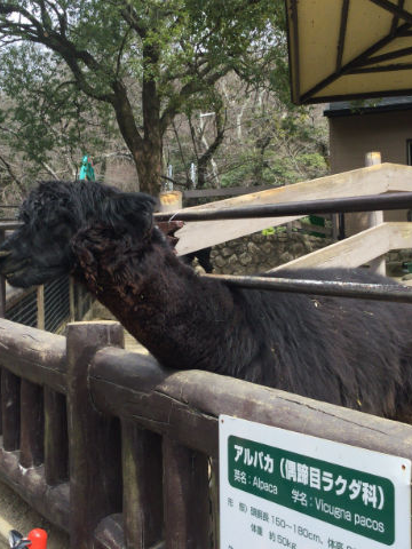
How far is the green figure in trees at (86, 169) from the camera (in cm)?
855.5
